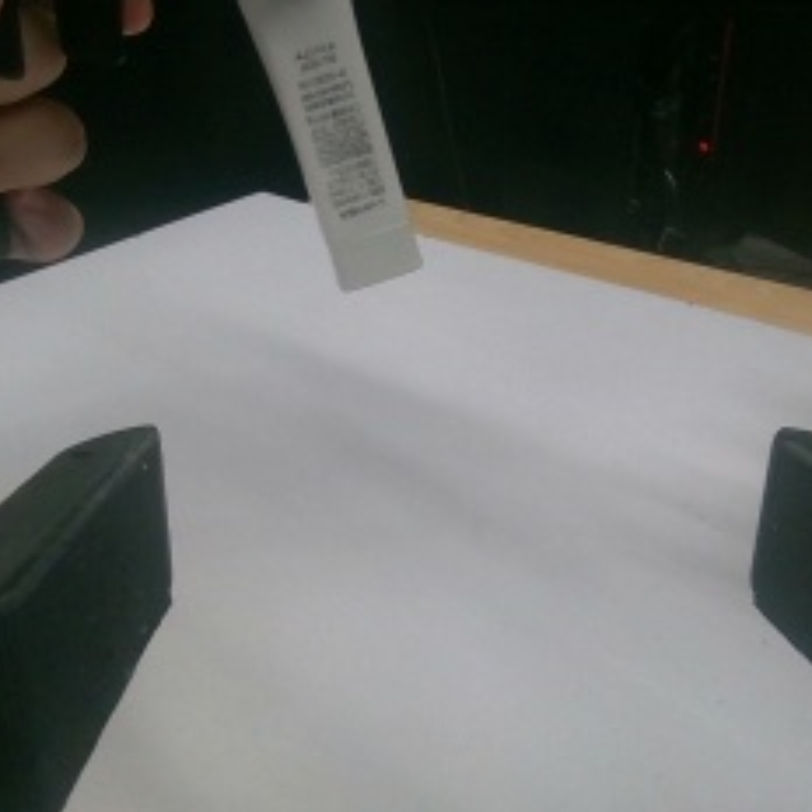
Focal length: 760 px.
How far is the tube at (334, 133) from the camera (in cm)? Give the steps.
Physical size ~ 2.0 cm
Edges: (294, 147), (380, 118)
Size in the image = sqrt((380 - 294)**2 + (147 - 118)**2) = 91 px
Depth = focal length * physical size / size in the image = 760 * 2.0 / 91 = 16.7 cm
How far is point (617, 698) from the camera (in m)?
0.217
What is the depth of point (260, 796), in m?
0.202
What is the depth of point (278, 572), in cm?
27.3
